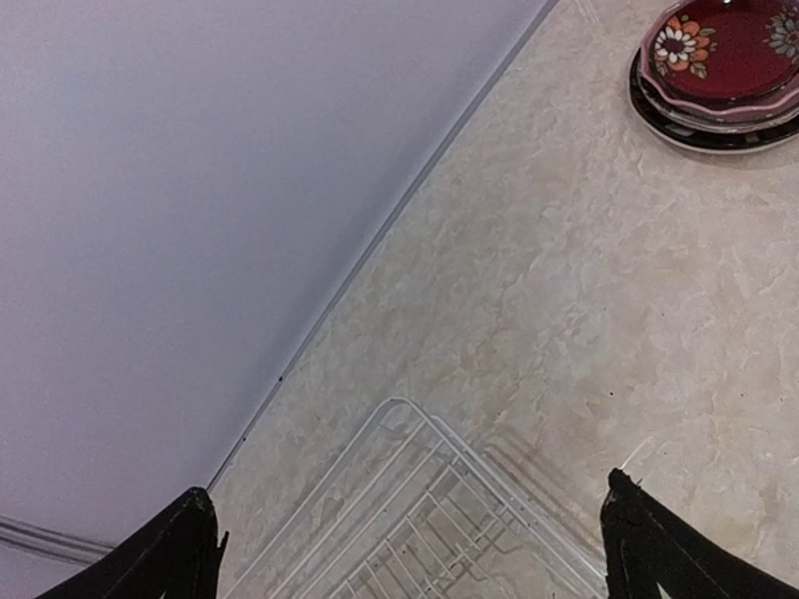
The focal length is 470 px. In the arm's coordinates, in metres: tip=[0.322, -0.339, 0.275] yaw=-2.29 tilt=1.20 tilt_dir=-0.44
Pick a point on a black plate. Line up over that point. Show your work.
Black plate: at (701, 142)
Spot straight below the gripper: (630, 539)
Offset right in the picture ~ 0.158 m
Offset up in the picture ~ 0.271 m
Picture right, in the arm's axes = (cos(yaw), sin(yaw)) = (cos(-2.29), sin(-2.29)) = (-0.659, -0.752)
Picture up, in the arm's axes = (-sin(yaw), cos(yaw)) = (0.752, -0.659)
Move = offset right * picture right + offset up * picture up = 0.158 * (-0.659, -0.752) + 0.271 * (0.752, -0.659) = (0.100, -0.297) m
Target = tip + move = (0.322, -0.339) + (0.100, -0.297) = (0.422, -0.636) m
Length of the move = sqrt(0.100**2 + (-0.297)**2) = 0.313 m
Lined up to begin with (within 0.02 m)? 0.313 >= 0.02, so no
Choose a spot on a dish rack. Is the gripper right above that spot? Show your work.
Dish rack: at (410, 516)
Spot straight below the gripper: (630, 539)
Offset right in the picture ~ -0.187 m
Offset up in the picture ~ 0.050 m
Picture right, in the arm's axes = (cos(yaw), sin(yaw)) = (cos(-2.29), sin(-2.29)) = (-0.659, -0.752)
Picture up, in the arm's axes = (-sin(yaw), cos(yaw)) = (0.752, -0.659)
Move = offset right * picture right + offset up * picture up = -0.187 * (-0.659, -0.752) + 0.050 * (0.752, -0.659) = (0.161, 0.108) m
Target = tip + move = (0.322, -0.339) + (0.161, 0.108) = (0.483, -0.231) m
Length of the move = sqrt(0.161**2 + 0.108**2) = 0.194 m
Lined up (within 0.02 m)? 0.194 >= 0.02, so no
